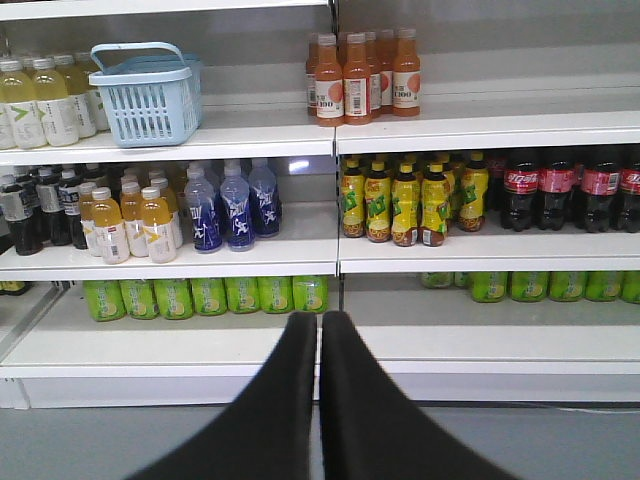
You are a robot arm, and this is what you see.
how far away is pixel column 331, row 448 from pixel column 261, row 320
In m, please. 1.4 metres
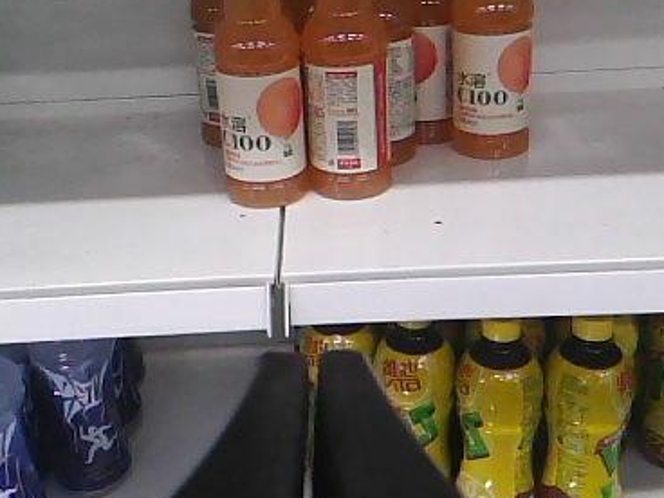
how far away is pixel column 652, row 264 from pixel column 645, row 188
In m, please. 0.1 metres
